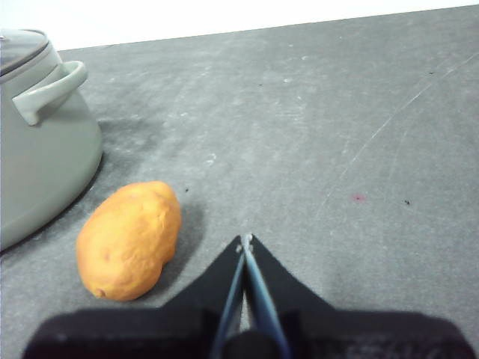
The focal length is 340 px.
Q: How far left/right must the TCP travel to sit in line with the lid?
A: left: 18.7 cm
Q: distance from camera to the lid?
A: 27.1 cm
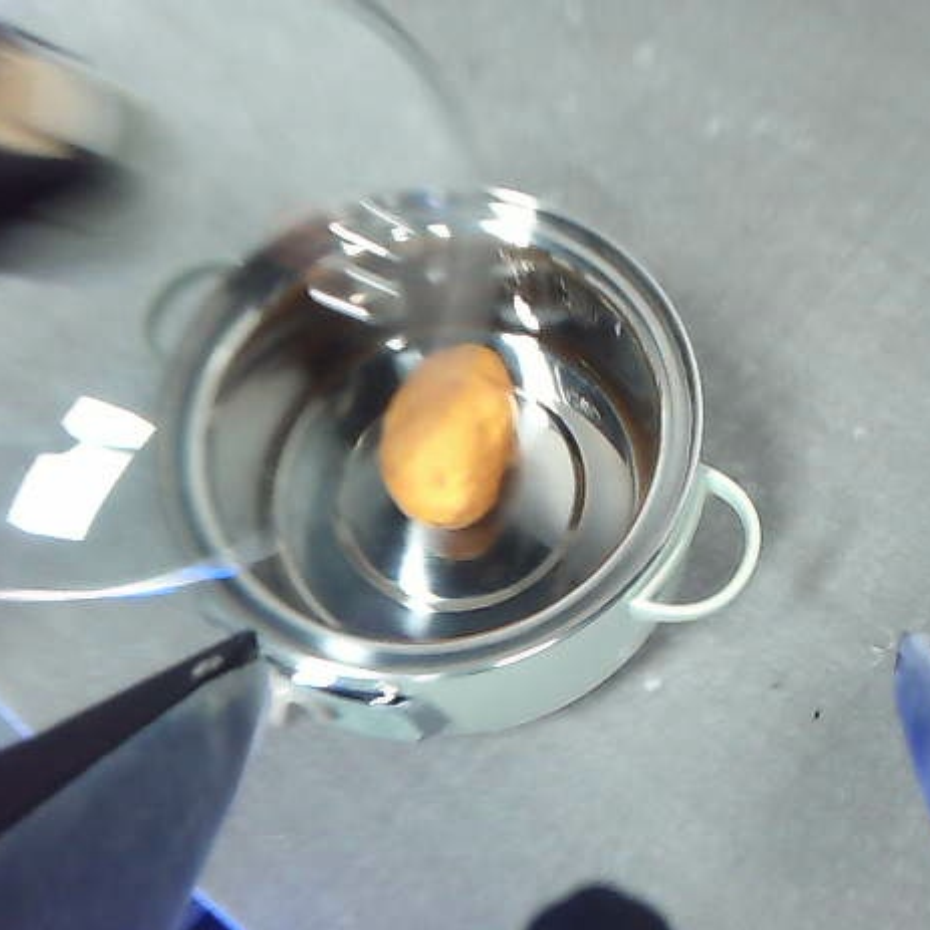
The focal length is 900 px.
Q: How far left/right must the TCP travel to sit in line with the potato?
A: left: 6.2 cm
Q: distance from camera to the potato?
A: 42.2 cm
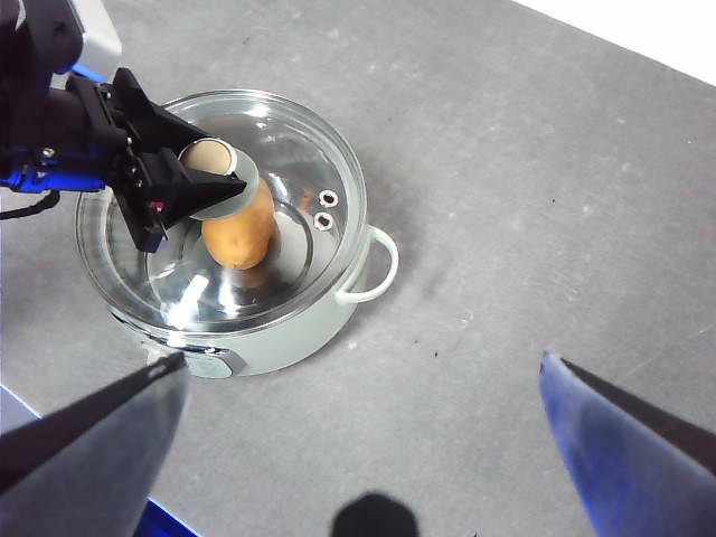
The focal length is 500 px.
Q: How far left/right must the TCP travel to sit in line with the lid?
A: left: 19.1 cm
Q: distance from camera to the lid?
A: 49.9 cm
